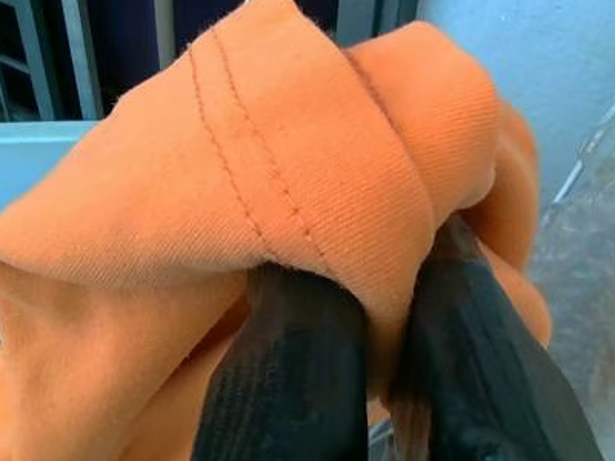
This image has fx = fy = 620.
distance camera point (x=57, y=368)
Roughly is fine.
around 104 mm

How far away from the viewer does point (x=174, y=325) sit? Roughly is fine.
around 92 mm

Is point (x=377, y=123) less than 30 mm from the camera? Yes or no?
no

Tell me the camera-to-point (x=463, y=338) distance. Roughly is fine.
around 63 mm

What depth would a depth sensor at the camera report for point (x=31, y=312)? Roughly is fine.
around 103 mm

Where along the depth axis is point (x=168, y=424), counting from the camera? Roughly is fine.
around 110 mm

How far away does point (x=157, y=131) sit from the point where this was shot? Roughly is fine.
around 84 mm

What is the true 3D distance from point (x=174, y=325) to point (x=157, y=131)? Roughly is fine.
around 28 mm

